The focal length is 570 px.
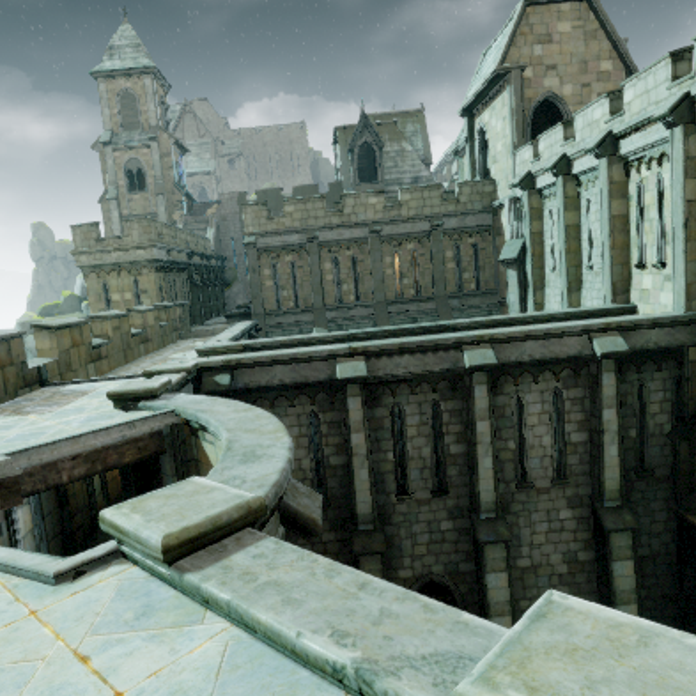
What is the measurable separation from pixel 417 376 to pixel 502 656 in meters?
12.5

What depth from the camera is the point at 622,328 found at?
48.3 ft

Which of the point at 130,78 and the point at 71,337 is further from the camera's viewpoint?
the point at 130,78

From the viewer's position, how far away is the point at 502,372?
15.0 m

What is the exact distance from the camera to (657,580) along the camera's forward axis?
15759mm

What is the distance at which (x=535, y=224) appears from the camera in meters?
24.7

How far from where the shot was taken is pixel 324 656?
2.86 metres

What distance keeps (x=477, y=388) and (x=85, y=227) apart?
22083 millimetres

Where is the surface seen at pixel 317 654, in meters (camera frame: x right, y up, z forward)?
(-0.16, -1.57, 2.89)

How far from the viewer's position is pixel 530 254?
24.8 meters

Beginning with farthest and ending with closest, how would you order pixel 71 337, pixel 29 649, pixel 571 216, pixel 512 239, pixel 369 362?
1. pixel 512 239
2. pixel 571 216
3. pixel 71 337
4. pixel 369 362
5. pixel 29 649

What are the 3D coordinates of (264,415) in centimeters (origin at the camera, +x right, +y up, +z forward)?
(-123, -98, 816)

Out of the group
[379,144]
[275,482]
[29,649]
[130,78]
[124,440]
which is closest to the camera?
[29,649]

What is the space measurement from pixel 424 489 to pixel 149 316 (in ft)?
45.3

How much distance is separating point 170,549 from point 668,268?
16575 mm

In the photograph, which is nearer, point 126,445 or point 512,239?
point 126,445

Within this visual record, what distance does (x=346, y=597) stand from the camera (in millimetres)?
3321

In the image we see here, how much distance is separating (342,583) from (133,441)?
6.23m

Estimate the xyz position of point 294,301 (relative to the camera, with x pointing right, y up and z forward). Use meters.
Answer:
(-2.90, 2.43, 29.91)

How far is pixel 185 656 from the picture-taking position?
123 inches

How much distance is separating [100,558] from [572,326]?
1296cm

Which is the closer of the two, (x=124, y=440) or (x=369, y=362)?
(x=124, y=440)

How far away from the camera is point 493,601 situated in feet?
48.5
